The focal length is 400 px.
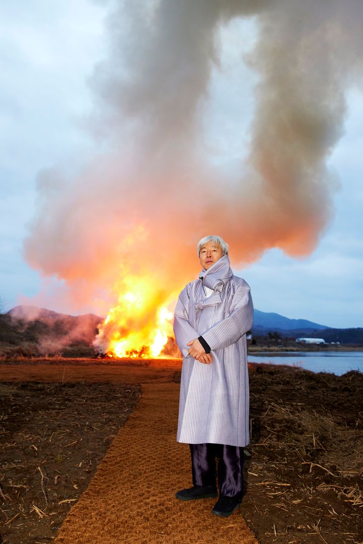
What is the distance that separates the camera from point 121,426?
681cm

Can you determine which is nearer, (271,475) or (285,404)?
(271,475)

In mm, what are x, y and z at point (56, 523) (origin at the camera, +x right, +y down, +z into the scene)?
(-1116, 2236, 3578)

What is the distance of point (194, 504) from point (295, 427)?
131 inches

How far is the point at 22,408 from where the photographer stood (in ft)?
25.5

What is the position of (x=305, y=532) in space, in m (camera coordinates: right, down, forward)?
(1.08, 2.27, 3.49)

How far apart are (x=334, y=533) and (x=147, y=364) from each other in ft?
51.1

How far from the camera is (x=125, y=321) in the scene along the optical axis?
24.8 meters

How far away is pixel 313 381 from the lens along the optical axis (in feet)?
38.2

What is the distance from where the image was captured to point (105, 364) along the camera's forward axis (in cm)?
1902

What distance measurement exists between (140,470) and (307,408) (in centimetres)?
462

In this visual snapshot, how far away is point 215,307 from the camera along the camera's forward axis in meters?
4.41

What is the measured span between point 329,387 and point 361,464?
5.96 m

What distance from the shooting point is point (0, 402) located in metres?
8.07

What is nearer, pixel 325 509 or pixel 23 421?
pixel 325 509

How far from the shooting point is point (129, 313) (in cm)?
2508

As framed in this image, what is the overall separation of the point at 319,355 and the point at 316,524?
1899 inches

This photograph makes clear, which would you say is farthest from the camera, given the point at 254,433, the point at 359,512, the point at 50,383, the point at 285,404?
the point at 50,383

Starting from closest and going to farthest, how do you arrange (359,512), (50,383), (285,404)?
(359,512) → (285,404) → (50,383)

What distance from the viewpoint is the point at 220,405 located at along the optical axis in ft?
12.9

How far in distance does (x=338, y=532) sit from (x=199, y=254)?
9.72ft

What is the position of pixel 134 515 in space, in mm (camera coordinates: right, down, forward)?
(-428, 2209, 3645)
